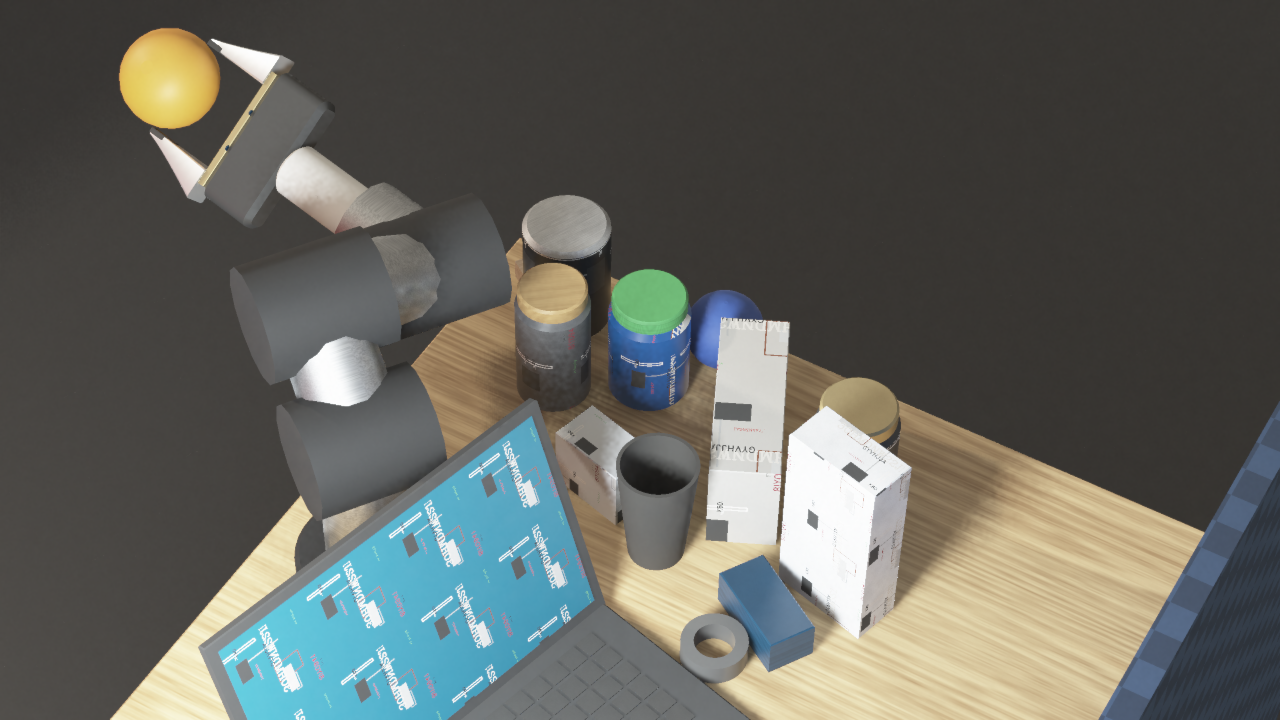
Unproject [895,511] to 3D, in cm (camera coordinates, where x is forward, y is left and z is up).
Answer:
(212.5, -19.0, -11.3)

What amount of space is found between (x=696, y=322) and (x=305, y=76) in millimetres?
1524

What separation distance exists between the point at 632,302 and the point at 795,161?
1.400 m

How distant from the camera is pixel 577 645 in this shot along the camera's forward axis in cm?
218.9

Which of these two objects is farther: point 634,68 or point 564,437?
point 634,68

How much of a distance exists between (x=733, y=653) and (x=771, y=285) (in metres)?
1.381

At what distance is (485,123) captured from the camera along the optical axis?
370.6 centimetres

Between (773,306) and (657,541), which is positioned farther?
(773,306)

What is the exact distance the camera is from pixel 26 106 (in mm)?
3717

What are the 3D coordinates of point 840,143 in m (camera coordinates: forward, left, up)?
(3.689, -0.259, 0.280)

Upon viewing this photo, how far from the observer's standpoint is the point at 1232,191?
3.639 m

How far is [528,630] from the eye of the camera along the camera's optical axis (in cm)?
216.7

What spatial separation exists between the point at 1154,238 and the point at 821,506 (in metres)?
1.549

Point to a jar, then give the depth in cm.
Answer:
(553, 336), 228.6 cm

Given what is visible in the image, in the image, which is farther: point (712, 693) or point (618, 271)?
point (618, 271)

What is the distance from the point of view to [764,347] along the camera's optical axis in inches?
90.32

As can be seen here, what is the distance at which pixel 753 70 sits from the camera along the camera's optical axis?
378.0 cm

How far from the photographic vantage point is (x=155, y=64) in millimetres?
2281
